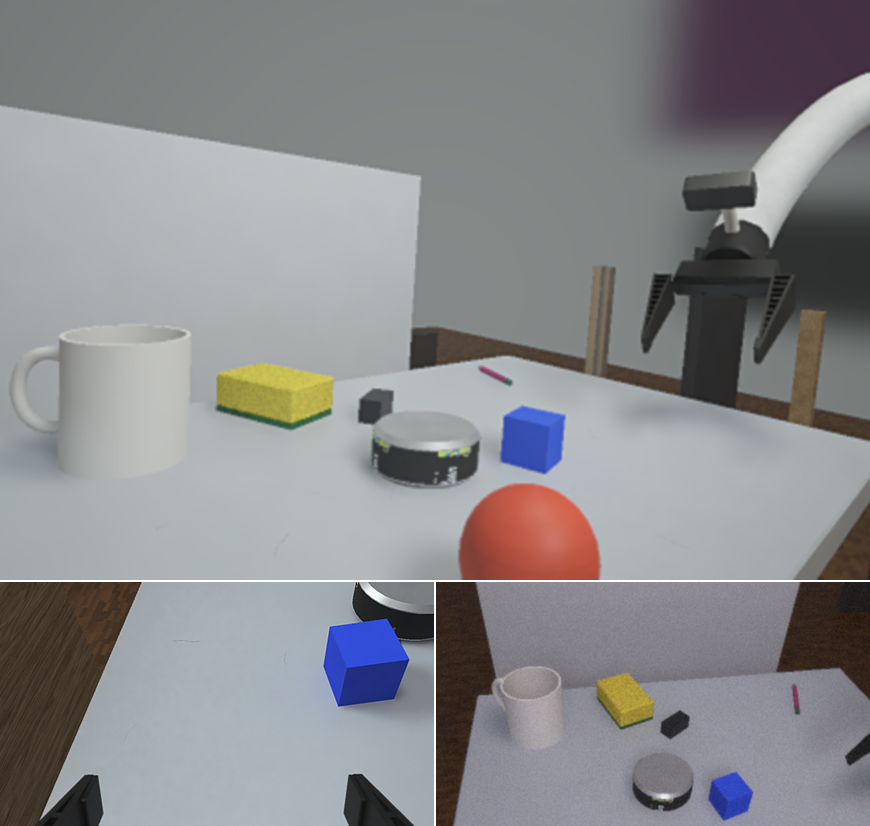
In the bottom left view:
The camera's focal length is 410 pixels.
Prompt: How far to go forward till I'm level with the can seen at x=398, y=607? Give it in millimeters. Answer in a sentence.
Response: The axial distance from the jaws to the can seen at x=398, y=607 is 179 millimeters.

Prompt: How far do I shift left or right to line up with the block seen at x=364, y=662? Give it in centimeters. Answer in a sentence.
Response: To be in line with the block seen at x=364, y=662, the fingertips should slide 9.0 centimeters right.

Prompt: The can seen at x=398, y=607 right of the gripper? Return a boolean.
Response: True

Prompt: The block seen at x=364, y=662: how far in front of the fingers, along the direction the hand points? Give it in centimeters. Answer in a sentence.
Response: Ignoring sideways offset, the block seen at x=364, y=662 is ahead of the fingertips along the approach axis by 12.4 centimeters.

